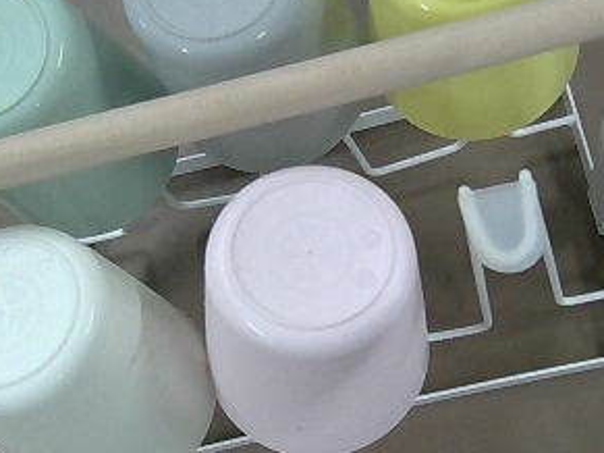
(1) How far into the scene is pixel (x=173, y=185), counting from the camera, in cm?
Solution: 44.3 centimeters.
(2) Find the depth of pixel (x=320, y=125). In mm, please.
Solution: 329 millimeters.
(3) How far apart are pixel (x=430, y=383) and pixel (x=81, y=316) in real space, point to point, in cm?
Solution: 18.0 centimeters.
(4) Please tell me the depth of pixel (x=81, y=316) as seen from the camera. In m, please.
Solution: 0.260 meters.
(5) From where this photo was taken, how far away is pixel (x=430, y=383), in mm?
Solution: 395 millimeters.
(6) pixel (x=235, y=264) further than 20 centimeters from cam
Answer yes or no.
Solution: Yes.
